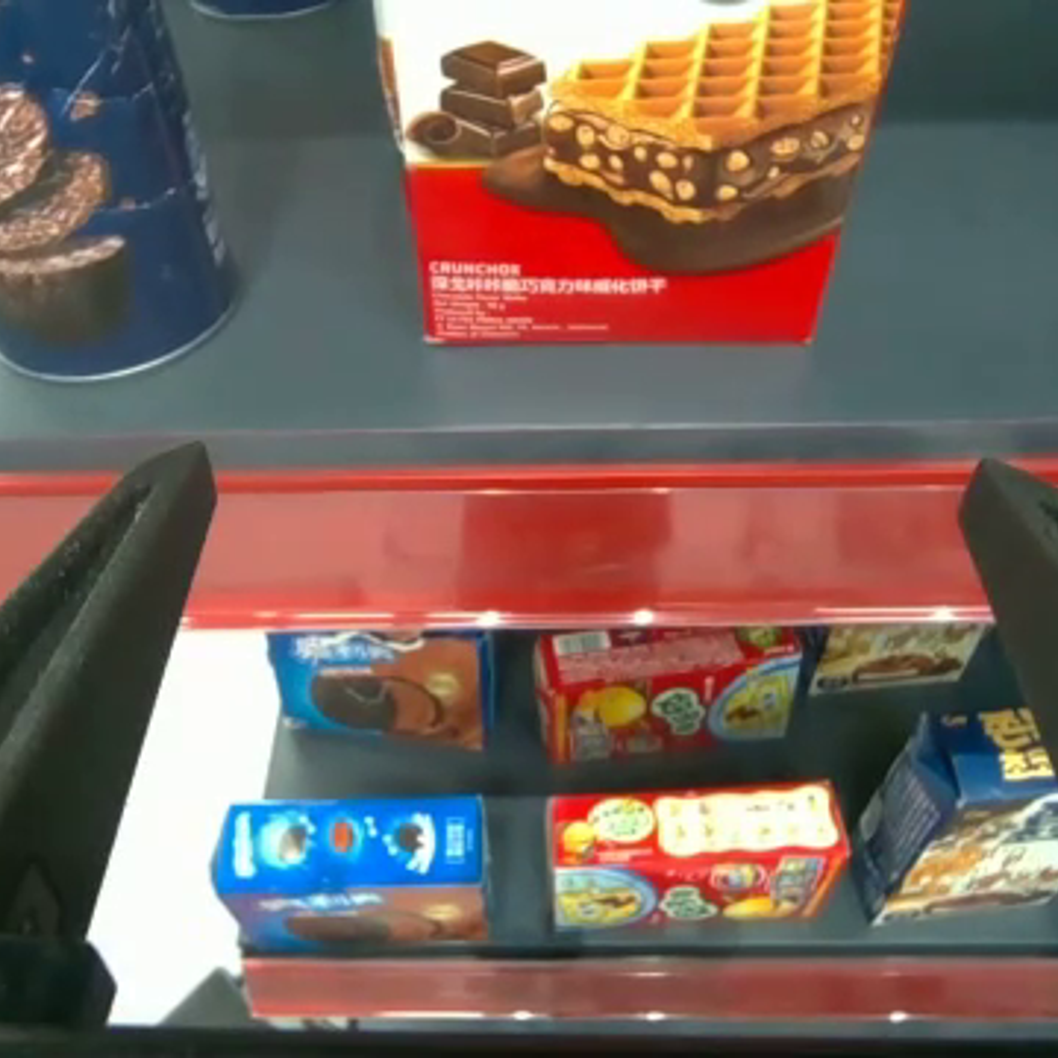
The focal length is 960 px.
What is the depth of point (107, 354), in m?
0.22
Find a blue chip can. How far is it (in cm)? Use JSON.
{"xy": [24, 89], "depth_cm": 18.2}
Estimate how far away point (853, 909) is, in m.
0.53
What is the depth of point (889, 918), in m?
0.53
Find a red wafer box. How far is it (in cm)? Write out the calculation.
Pixel: (730, 853)
Edges: (554, 862), (848, 847)
Size in pixels = √((848 − 554)² + (862 − 847)²) = 294 px
True size ≈ 15.1 cm
Distance from the camera = focal length × true size ÷ size in pixels = 960 × 15.1 ÷ 294 = 49.3 cm
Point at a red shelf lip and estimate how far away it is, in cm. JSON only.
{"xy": [853, 985], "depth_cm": 51.2}
